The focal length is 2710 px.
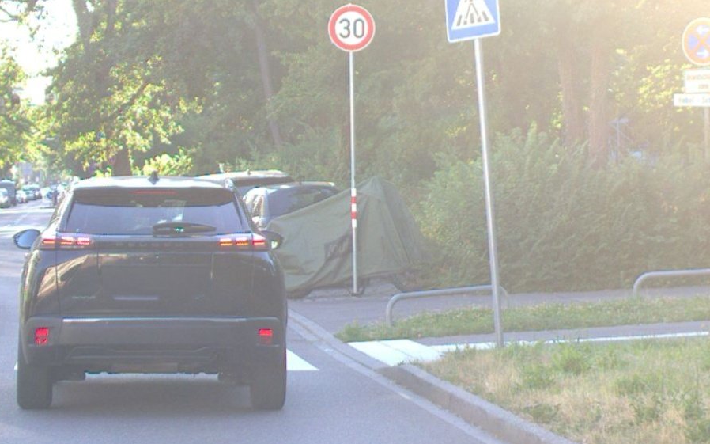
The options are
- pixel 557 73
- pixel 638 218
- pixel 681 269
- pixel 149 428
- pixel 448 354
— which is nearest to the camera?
pixel 149 428

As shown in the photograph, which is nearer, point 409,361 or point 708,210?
point 409,361

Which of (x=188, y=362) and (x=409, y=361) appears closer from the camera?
(x=188, y=362)

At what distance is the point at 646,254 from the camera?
112ft

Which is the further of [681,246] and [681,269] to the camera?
[681,246]

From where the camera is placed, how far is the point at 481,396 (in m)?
17.5

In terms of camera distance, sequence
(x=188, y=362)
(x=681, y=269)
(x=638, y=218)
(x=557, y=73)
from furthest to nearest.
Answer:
1. (x=557, y=73)
2. (x=638, y=218)
3. (x=681, y=269)
4. (x=188, y=362)

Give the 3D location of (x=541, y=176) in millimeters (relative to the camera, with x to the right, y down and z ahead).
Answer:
(2388, -571, 34569)

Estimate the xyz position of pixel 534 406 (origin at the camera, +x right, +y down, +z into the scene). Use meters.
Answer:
(1.10, 1.12, 16.63)

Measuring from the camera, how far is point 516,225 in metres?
34.3

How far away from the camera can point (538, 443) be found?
50.1ft

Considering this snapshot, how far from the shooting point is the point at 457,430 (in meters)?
16.2

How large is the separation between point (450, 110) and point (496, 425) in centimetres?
2785

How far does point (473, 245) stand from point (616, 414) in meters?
19.2

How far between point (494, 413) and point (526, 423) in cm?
118

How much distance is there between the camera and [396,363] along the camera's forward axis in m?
22.4

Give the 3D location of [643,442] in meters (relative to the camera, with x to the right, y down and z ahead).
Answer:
(1.48, 1.12, 13.85)

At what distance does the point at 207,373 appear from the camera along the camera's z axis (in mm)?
17805

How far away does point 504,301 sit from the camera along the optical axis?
27916mm

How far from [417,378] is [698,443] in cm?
710

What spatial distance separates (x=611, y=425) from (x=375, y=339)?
36.6 feet

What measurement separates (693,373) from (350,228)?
17.4 m

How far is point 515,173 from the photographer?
115 ft
